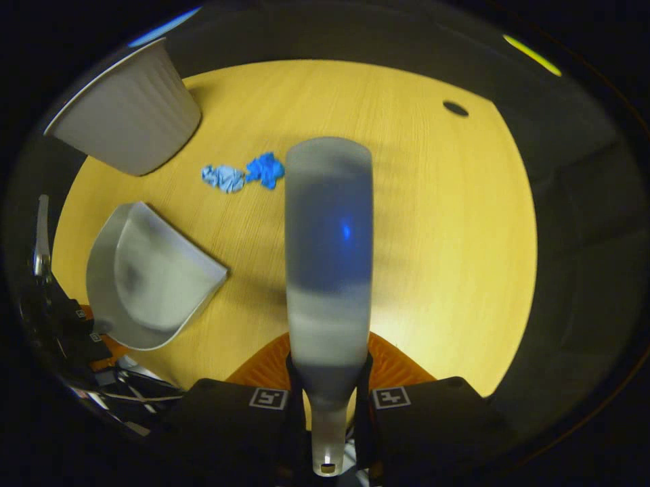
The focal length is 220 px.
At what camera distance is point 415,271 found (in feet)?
0.612

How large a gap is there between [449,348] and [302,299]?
0.589ft

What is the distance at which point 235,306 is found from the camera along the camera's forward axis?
196 mm

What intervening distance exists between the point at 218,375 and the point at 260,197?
0.740 feet

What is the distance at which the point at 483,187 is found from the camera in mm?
203

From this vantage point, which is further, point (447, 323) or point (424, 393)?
point (447, 323)

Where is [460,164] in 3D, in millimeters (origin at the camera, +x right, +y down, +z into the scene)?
(157, -108, 211)

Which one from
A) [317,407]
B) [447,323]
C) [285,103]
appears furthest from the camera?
[285,103]

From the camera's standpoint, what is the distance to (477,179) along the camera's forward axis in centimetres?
20.6

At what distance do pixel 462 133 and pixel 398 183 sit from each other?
0.497 feet

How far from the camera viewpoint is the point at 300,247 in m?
0.083

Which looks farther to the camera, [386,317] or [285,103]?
[285,103]

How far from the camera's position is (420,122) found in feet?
0.748

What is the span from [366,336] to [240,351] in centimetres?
15.9

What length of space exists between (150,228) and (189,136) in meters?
0.161

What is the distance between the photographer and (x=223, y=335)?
0.191 meters

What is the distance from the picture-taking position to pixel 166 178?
23.7cm

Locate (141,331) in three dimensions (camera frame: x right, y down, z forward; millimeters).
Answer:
(-228, 116, 183)

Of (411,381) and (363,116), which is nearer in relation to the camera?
(411,381)

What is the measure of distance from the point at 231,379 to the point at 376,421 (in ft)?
0.216

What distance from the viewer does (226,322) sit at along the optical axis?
193mm

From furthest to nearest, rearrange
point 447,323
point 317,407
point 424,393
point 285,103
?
point 285,103 → point 447,323 → point 317,407 → point 424,393

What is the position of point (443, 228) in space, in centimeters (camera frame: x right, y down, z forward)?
(11.4, -1.8, 19.4)
